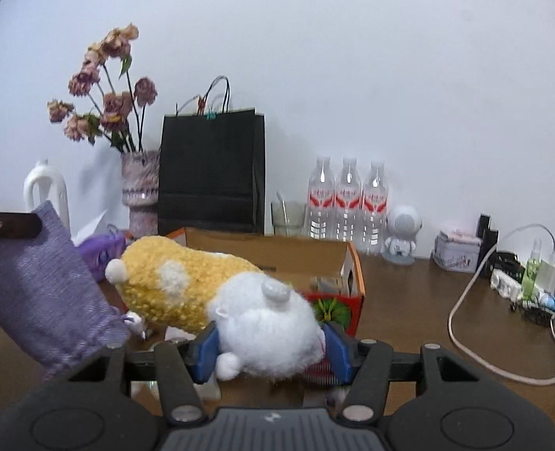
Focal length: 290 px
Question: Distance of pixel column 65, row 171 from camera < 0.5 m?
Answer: No.

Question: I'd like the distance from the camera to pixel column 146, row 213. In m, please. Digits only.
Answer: 0.740

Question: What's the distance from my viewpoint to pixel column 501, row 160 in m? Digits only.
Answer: 0.585

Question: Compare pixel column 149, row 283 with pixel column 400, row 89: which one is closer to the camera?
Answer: pixel column 149, row 283

